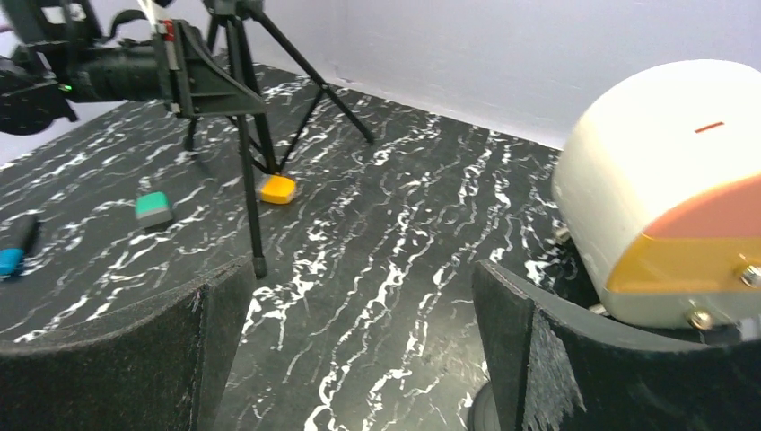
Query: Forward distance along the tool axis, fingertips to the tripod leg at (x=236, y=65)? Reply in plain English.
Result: For the fingertips to be even with the tripod leg at (x=236, y=65), the arm must advance 0.334 m.
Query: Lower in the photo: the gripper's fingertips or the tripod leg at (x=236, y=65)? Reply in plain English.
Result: The gripper's fingertips are lower in the photo.
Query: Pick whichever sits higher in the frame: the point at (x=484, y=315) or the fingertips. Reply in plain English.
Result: In the frame, the fingertips appear higher than the point at (x=484, y=315).
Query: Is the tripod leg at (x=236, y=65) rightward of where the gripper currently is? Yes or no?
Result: No
